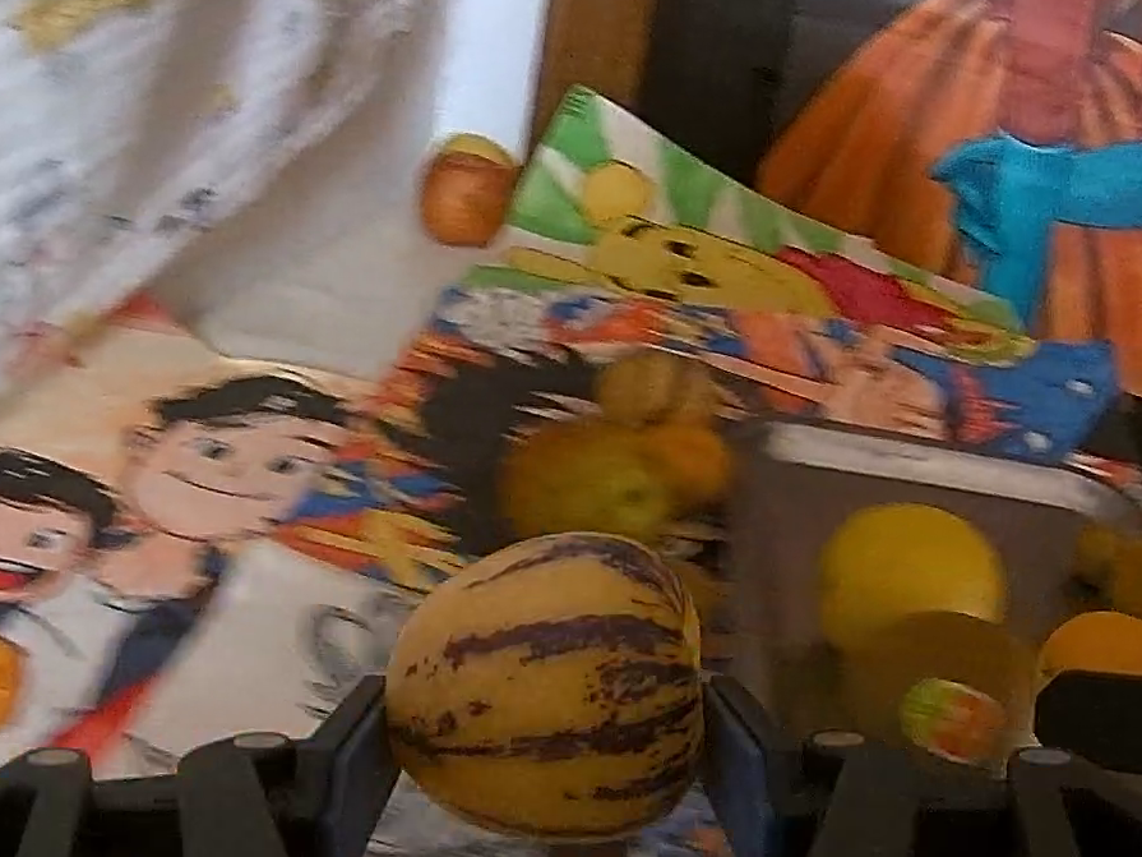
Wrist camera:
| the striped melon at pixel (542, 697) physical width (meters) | 0.046 |
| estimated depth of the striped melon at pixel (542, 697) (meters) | 0.127 |
